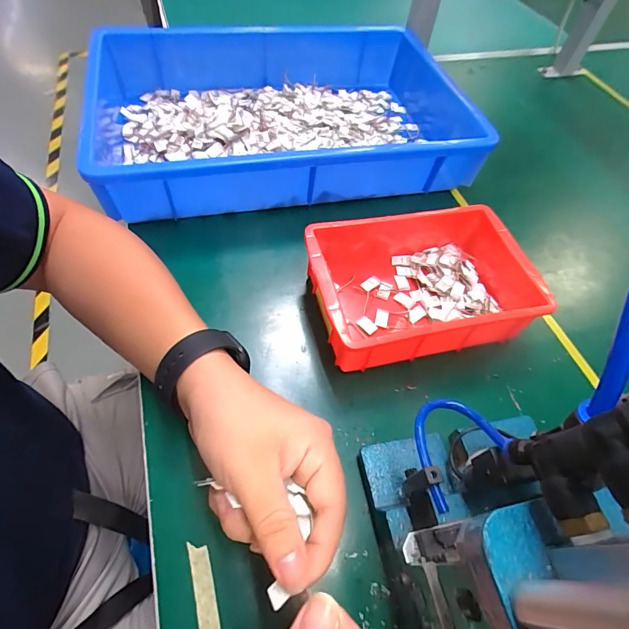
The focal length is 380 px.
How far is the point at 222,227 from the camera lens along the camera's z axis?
0.414 m

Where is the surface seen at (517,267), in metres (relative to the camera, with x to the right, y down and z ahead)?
(0.194, -0.045, 0.364)

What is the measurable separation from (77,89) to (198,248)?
1.414 m

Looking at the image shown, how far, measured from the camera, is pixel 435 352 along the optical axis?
34.5cm

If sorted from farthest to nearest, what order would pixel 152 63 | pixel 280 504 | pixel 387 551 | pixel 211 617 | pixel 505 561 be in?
1. pixel 152 63
2. pixel 387 551
3. pixel 211 617
4. pixel 280 504
5. pixel 505 561

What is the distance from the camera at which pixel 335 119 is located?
47.9cm

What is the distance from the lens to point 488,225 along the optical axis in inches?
14.62

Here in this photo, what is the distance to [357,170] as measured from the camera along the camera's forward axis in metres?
0.398

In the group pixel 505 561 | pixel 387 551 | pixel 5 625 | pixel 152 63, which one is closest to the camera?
pixel 505 561

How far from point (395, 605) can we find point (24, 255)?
354mm

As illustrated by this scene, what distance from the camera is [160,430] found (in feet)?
0.963

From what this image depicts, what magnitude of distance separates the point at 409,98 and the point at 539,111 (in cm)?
20.5

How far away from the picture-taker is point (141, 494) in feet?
1.584

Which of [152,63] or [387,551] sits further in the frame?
[152,63]

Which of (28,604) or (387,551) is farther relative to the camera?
(28,604)

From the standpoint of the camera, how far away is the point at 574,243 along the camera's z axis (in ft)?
1.522

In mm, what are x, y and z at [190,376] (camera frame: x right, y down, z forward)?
(-79, 39, 244)

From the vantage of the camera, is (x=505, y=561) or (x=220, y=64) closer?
(x=505, y=561)

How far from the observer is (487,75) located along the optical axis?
0.633 meters

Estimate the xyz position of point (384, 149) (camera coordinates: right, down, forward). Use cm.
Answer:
(7.0, -16.5, 38.0)

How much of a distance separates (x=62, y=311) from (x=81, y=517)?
2.804 feet

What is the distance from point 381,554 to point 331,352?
15.9cm

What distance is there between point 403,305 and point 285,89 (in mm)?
351
